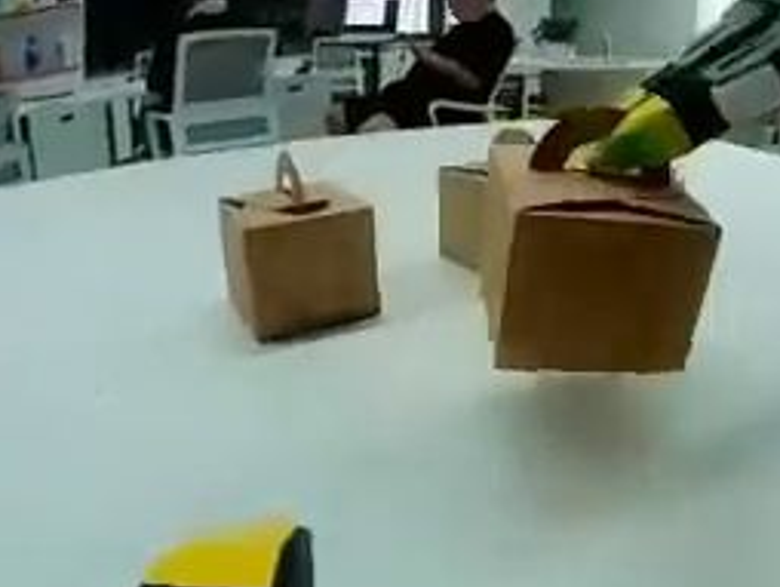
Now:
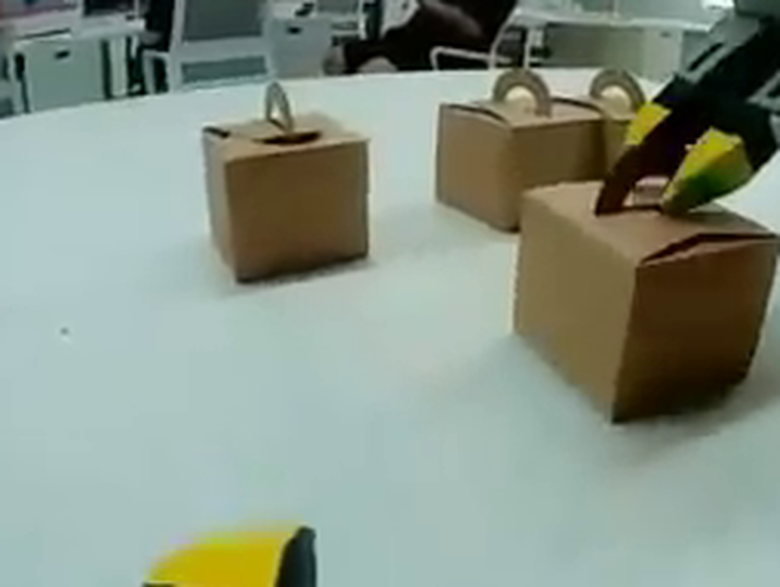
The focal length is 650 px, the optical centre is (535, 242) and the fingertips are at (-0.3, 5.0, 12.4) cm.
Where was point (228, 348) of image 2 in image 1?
[254, 403]
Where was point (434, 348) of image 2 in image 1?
[445, 397]
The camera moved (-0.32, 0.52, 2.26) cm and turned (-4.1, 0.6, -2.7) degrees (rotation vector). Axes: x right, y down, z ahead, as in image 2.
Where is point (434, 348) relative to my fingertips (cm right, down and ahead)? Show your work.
Same point in image 1: (445, 397)
Lens distortion: small
Corrected for the turn = (445, 397) rotated by (4.1, -0.6, 2.7) degrees = (433, 344)
Disparity in y = 344 − 348 = -4 px, too small to triangulate
Estimated depth ≈ 33.8 cm
Right of the camera ≈ -5.4 cm
Down from the camera ≈ 5.6 cm
From the fingertips = (right, down, depth) − fingertips = (-5.4, 5.6, 33.8) − (-0.3, 5.0, 12.4) = (-5.1, 0.6, 21.4) cm
Would closing now pinch that exact spot? no
